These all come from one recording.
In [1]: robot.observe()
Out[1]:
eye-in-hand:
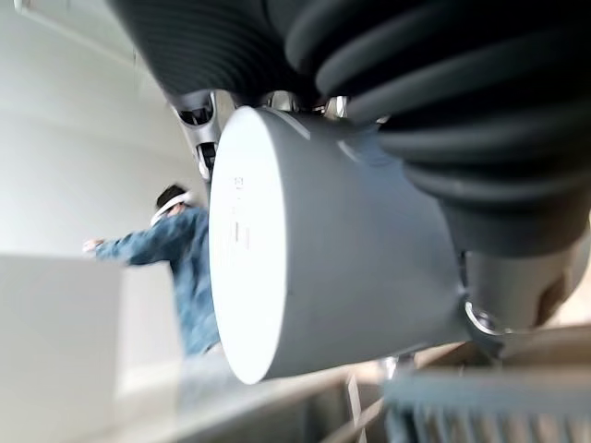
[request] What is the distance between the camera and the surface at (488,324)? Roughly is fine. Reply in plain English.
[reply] Somewhere near 0.09 m.
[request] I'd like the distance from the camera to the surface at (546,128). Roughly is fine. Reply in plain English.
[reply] I'd estimate 0.05 m.
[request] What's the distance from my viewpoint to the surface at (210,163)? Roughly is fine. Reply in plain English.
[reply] About 0.15 m.
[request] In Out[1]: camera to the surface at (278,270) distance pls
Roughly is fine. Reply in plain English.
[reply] Roughly 0.08 m from the viewpoint.
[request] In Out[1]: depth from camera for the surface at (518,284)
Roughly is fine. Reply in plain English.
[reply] Somewhere near 0.08 m.
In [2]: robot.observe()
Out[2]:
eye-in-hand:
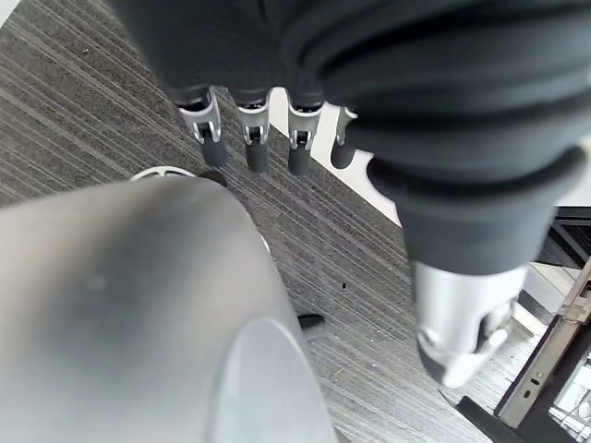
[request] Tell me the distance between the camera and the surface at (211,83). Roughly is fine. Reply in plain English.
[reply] Around 0.08 m.
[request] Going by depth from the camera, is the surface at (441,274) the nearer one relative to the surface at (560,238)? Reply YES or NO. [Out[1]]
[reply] NO
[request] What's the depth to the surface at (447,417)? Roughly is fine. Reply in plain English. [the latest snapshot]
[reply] Estimated at 0.87 m.
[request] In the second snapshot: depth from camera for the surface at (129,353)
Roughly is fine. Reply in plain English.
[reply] Close to 0.07 m.
